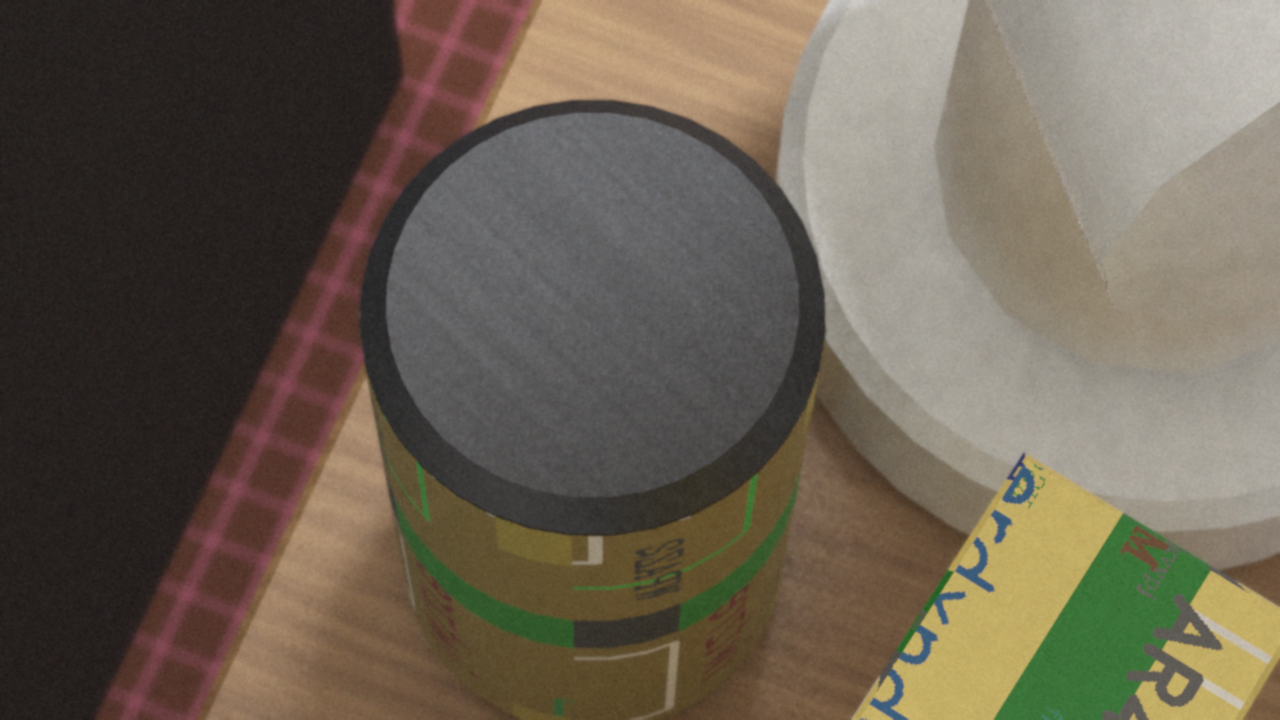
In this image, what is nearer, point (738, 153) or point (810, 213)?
point (738, 153)

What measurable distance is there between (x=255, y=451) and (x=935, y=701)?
3.504 ft

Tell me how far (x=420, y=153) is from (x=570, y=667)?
966mm

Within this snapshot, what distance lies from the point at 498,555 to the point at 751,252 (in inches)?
2.24

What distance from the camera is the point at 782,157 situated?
1.862 ft

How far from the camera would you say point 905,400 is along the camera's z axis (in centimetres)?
54.9

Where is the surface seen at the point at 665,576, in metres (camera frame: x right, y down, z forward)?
(0.004, 0.032, 0.478)

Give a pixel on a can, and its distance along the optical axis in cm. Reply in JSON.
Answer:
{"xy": [592, 404], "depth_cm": 45.5}

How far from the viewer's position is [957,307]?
21.83 inches

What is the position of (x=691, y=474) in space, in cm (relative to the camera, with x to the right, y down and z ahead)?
(0.7, 1.6, 45.2)

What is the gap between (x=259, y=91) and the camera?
49.55 inches

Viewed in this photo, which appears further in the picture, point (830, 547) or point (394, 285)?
point (830, 547)

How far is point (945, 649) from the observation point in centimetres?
37.4

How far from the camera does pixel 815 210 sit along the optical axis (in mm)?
560

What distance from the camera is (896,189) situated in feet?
1.84

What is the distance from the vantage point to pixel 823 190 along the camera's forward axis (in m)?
0.56

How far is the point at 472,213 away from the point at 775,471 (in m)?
0.06

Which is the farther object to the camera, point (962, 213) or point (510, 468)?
point (962, 213)
